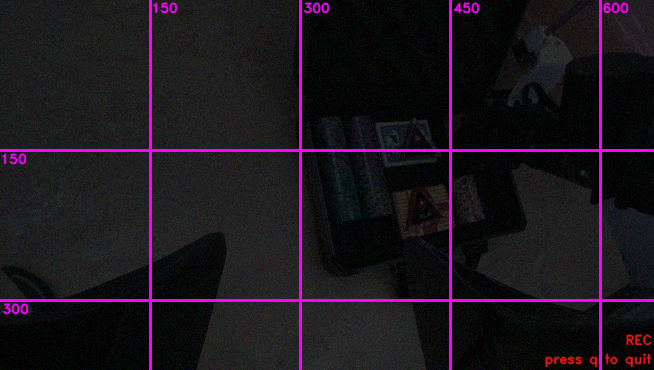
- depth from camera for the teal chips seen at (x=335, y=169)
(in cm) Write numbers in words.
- Forty-two centimetres.
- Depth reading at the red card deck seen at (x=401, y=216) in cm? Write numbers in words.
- Forty-five centimetres.
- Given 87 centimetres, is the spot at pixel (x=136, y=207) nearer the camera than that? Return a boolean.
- True
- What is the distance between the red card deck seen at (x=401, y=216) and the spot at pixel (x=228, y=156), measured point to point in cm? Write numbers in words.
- Twenty-four centimetres.
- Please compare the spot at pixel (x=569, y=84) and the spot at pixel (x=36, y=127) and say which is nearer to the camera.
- The spot at pixel (x=569, y=84).
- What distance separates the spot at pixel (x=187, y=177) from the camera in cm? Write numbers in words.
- Forty centimetres.
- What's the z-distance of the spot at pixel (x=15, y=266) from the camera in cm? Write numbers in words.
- Thirty-two centimetres.
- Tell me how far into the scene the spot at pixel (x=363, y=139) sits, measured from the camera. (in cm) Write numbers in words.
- Forty-four centimetres.
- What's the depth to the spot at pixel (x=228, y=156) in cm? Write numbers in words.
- Forty-two centimetres.
